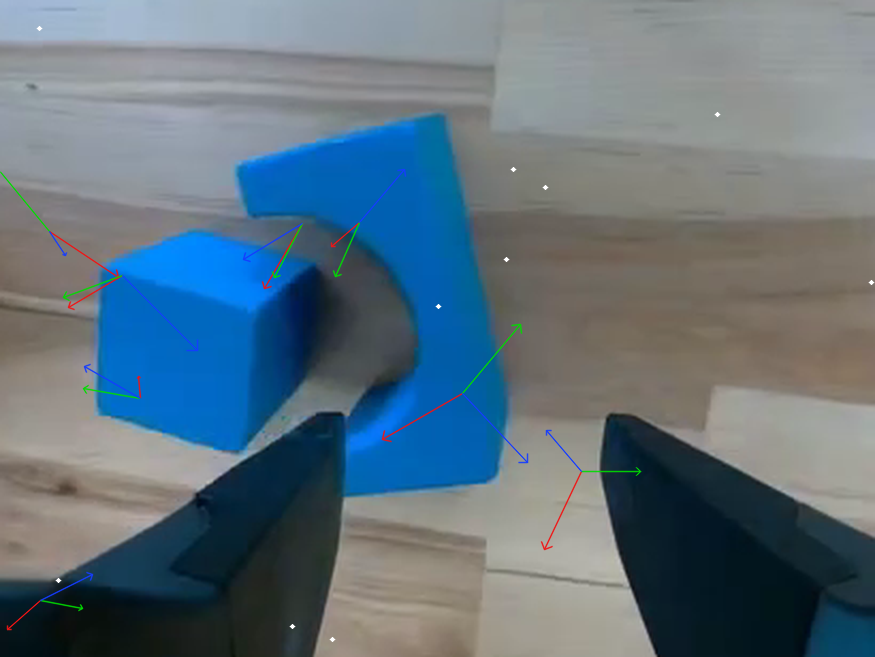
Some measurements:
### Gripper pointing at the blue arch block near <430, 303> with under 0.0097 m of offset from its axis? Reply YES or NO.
NO.

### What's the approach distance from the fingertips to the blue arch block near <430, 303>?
Roughly 0.010 m.

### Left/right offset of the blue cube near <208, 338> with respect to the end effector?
0.047 m to the left.

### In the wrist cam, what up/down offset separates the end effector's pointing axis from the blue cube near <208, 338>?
0.013 m up.

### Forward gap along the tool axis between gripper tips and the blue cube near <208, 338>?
Roughly 0.016 m.

